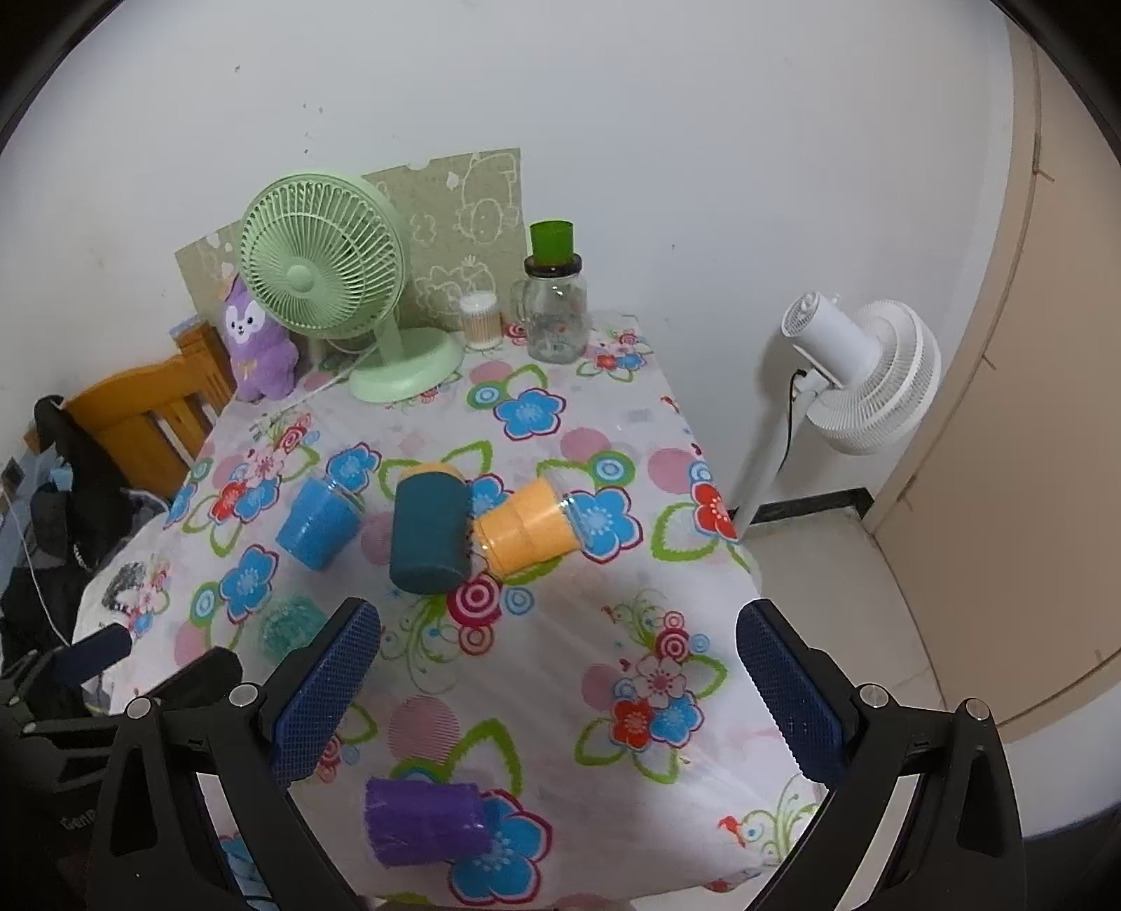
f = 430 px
What's the range from the camera to the orange cup located at (x=530, y=526) in mm? Digits only.

329

What's the range from the camera to the white floor fan in mm? Digits only.

541

What's the range from the camera to the dark teal cup located at (x=429, y=532) in mm? Digits only.

336

What's the range from the camera to the purple cup located at (x=425, y=820) in mm? Digits only.

184

What's the range from the camera to the blue cup located at (x=317, y=523) in mm? Digits only.

349

